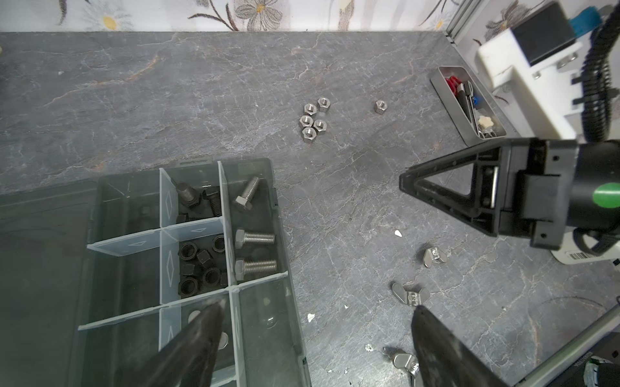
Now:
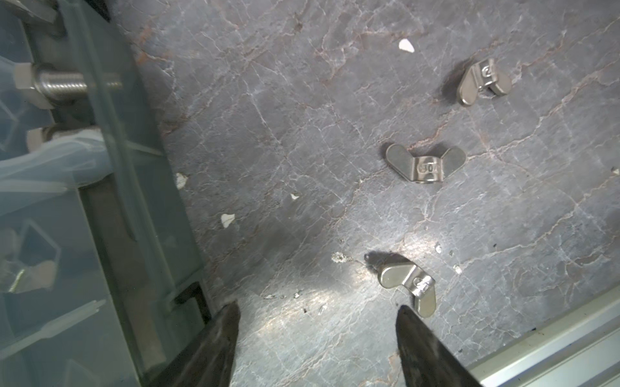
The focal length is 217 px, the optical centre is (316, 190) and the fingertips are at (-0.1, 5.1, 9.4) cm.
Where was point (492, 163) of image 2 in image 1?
[443, 298]
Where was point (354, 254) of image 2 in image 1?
[377, 346]
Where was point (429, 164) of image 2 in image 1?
[413, 296]
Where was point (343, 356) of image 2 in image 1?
out of view
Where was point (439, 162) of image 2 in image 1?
[418, 295]
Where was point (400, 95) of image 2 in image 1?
[396, 257]
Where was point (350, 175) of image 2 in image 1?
[374, 297]
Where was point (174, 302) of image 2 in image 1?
[302, 362]
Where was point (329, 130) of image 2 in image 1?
[364, 271]
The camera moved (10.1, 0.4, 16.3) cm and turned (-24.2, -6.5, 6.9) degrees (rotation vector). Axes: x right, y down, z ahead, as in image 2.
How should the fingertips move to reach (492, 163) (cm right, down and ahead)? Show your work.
Same point in image 1: (443, 298)
Lens distortion: small, but non-square pixels can throw off triangulation
Depth ~ 16.8 cm
Right of the camera ~ 13.6 cm
Down from the camera ~ -1.9 cm
From the fingertips = (right, down, depth) - fingertips = (13.6, -1.9, 16.8) - (-0.1, 5.1, 9.4) = (13.7, -7.0, 7.4) cm
Is that point where the fingertips would close? no
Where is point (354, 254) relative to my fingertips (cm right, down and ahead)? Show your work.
Same point in image 1: (377, 346)
Lens distortion: small
Without the rotation = (377, 346) rotated by (24.2, 6.5, -6.9) degrees = (403, 229)
Shift in x = 403 - 354 = 49 px
Pixels from centre = 403 - 316 = 87 px
Depth = (focal length * move right - pixels from centre * move ahead) / shift = (217 * 10.1 - 87 * 16.3) / 49 = (2191.7 - 1418.1) / 49 = 773.6 / 49 = 15.8 cm
Right of the camera ~ 2.7 cm
Down from the camera ~ 4.3 cm
From the fingertips = (right, down, depth) - fingertips = (2.7, 4.3, 15.8) - (-0.1, 5.1, 9.4) = (2.8, -0.8, 6.4) cm
Is that point where the fingertips would close? no
